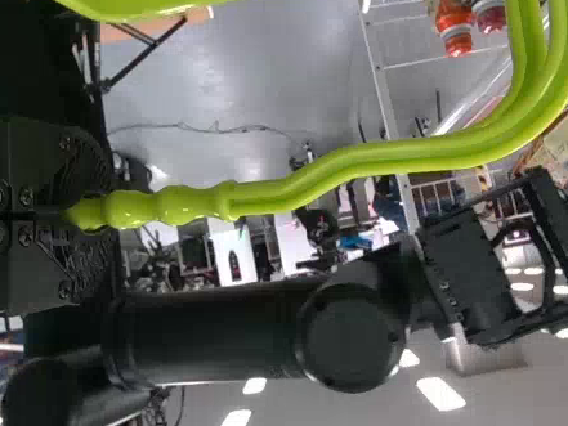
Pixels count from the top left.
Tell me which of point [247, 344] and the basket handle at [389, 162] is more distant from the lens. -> point [247, 344]
